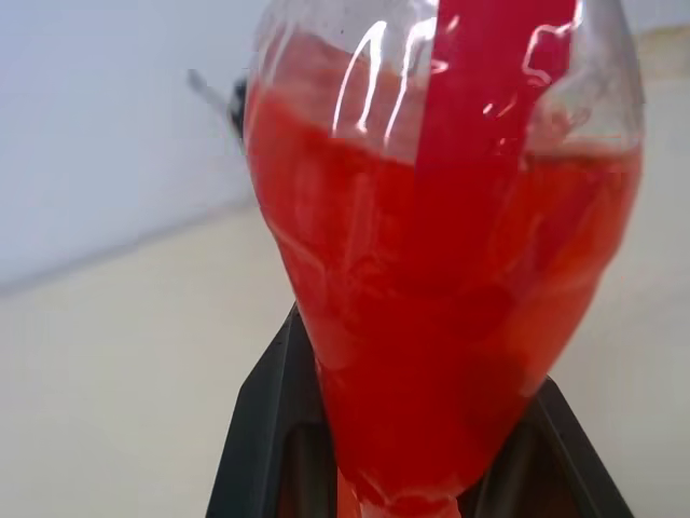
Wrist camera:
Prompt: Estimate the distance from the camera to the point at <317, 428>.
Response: 6.1 cm

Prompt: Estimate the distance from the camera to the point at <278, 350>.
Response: 7.1 cm

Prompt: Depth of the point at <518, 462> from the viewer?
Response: 6.4 cm

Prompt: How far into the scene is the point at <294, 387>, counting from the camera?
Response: 6.4 cm

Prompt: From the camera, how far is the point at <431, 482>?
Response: 6.5 cm

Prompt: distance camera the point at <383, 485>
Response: 6.5 cm

